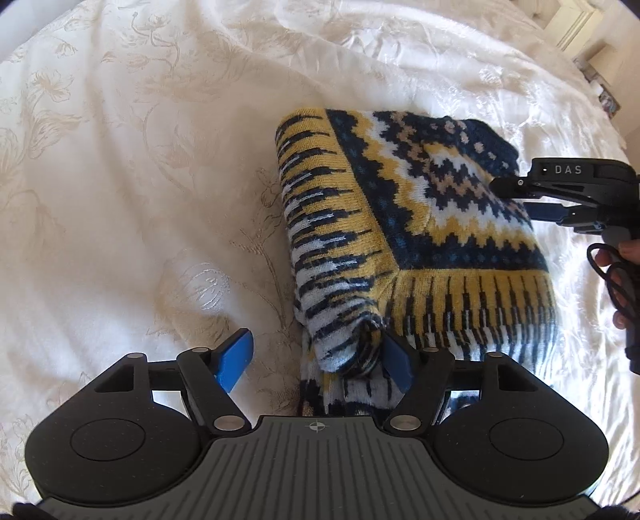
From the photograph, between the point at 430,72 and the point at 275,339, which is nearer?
the point at 275,339

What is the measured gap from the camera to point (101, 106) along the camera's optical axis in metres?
0.19

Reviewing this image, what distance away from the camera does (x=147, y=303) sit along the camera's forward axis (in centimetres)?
15.6

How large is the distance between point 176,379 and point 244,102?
211 millimetres

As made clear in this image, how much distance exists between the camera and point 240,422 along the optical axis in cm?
6.1

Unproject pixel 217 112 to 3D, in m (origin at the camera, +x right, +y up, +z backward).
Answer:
(-0.081, 0.124, -0.206)

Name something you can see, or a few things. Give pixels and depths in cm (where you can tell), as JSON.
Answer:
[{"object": "bedspread", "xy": [119, 180], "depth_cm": 17.7}, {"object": "folded sweater", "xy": [400, 208]}]

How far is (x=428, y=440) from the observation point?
0.182ft

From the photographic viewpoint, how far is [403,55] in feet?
0.94

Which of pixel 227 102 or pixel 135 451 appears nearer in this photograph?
pixel 135 451

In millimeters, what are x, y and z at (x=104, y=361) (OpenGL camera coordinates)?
(-126, -56, -135)

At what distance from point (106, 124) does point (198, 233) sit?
0.479 feet

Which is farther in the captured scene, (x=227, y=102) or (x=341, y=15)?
(x=341, y=15)

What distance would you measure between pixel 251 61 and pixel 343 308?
0.24 meters

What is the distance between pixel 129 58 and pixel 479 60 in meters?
0.54

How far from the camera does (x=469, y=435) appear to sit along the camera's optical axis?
0.171 feet

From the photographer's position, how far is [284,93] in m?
0.21

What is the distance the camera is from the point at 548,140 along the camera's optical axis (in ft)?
1.05
